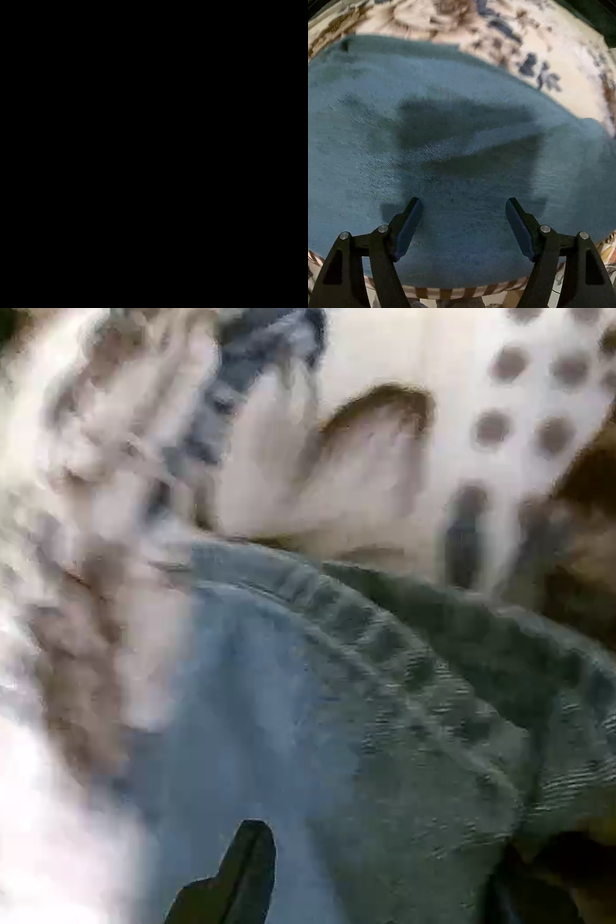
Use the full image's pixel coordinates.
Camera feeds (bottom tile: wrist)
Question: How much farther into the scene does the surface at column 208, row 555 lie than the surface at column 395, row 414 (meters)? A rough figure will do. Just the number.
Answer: 0.04

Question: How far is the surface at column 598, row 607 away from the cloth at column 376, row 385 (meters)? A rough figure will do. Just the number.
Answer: 0.13

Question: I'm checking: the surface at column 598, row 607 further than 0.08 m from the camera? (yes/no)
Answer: Yes

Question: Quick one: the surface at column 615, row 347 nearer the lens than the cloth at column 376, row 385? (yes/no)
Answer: Yes

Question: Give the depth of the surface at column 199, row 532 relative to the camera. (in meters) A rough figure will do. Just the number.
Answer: 0.27

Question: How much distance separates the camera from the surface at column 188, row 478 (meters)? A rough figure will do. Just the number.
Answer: 0.28

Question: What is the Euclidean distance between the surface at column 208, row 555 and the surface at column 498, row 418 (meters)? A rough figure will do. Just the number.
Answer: 0.14

